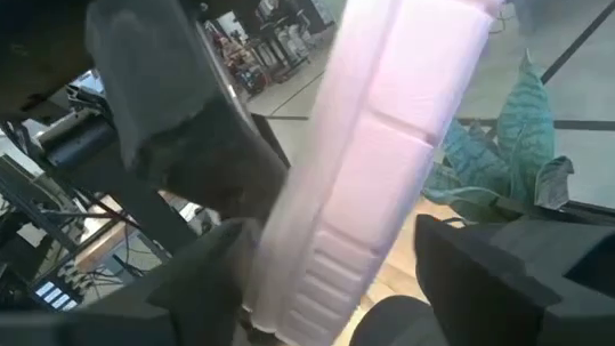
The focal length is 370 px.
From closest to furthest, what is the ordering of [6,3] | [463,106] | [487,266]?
[487,266] → [6,3] → [463,106]

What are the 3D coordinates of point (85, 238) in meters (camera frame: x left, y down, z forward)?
(1.075, 0.314, 1.753)

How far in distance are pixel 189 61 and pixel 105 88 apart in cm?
1.7

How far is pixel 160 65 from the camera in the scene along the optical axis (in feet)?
0.21

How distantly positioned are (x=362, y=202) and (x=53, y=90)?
4.46 inches

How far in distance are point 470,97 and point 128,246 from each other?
244.1 cm

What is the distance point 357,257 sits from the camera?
0.298 feet

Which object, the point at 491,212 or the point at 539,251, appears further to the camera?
the point at 491,212

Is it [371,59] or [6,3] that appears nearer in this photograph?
[371,59]

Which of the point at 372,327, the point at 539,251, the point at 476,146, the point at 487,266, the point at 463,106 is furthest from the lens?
the point at 463,106

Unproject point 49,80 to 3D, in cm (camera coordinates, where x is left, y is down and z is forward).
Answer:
(8.6, -3.1, 12.0)

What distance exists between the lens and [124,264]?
1.62 metres

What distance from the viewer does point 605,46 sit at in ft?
7.42

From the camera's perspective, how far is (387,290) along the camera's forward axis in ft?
1.72

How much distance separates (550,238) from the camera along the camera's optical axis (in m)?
0.21

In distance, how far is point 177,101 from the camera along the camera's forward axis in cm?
6.4

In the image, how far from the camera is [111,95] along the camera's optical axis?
66 mm

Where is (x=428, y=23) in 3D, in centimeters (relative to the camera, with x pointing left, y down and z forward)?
(-2.4, -3.0, 7.3)

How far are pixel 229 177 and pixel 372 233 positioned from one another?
0.04 metres

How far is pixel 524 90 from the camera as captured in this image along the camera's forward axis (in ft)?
1.11

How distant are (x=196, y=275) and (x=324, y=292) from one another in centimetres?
4.2

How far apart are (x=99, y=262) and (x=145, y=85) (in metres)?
1.80
